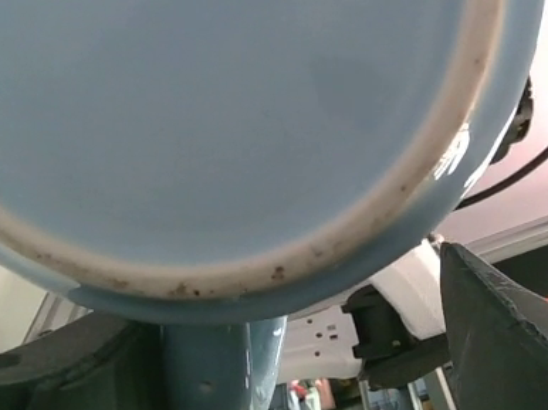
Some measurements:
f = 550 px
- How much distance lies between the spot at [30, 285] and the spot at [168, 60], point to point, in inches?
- 25.4 in
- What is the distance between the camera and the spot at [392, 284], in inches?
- 17.0 in
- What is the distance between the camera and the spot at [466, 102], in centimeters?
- 6.8 cm
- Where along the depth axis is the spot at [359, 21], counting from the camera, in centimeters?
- 7.2 cm
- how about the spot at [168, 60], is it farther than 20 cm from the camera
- No
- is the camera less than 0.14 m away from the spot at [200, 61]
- Yes
